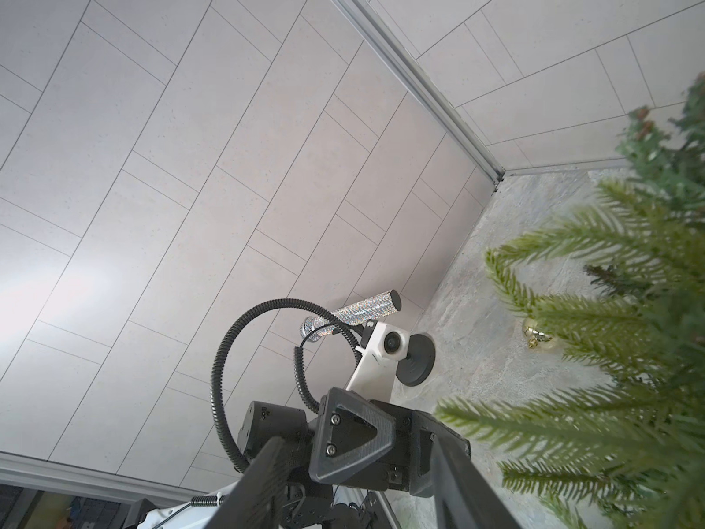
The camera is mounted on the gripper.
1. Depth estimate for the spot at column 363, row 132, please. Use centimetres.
67.6
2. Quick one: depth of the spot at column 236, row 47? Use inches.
22.8
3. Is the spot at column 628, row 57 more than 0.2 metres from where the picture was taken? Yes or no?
Yes.
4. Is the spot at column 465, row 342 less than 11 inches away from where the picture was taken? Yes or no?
No.
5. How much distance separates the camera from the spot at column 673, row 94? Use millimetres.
399
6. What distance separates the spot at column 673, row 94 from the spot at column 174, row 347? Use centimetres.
93.1
